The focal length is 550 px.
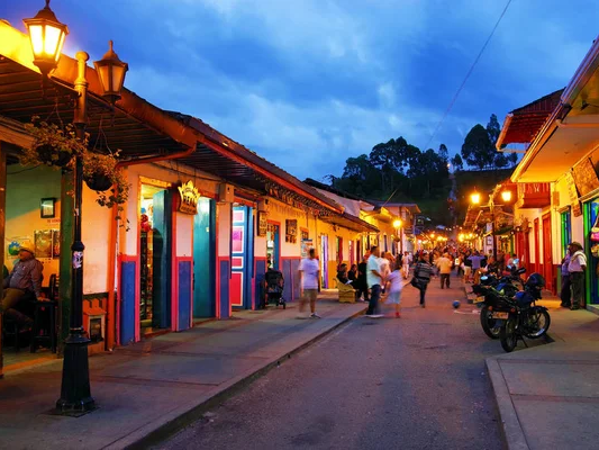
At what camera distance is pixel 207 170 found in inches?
468

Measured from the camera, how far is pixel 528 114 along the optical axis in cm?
1649

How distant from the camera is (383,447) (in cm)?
484

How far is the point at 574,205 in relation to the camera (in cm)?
1463

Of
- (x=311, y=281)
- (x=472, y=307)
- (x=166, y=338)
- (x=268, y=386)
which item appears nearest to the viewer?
(x=268, y=386)

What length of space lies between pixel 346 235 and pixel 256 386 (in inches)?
904

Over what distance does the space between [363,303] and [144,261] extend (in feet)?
28.2

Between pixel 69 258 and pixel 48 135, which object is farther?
pixel 69 258

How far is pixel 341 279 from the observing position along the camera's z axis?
730 inches

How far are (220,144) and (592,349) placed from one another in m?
6.86

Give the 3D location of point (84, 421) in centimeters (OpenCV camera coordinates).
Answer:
(-204, 186, 527)

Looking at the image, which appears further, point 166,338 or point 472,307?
point 472,307

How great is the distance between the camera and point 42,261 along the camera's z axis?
9.72m

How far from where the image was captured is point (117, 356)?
853 centimetres

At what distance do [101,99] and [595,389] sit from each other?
21.3 feet

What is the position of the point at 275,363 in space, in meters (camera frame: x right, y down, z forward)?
(-0.36, 2.10, 8.33)

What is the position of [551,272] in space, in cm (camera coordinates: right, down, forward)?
(890, 169, 1937)

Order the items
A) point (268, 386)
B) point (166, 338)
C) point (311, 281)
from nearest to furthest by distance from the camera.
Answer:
point (268, 386) → point (166, 338) → point (311, 281)

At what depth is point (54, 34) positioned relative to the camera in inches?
203

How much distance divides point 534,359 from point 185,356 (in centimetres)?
517

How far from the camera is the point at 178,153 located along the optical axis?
861cm

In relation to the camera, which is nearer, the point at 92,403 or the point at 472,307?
the point at 92,403

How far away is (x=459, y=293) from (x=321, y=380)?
56.2 ft
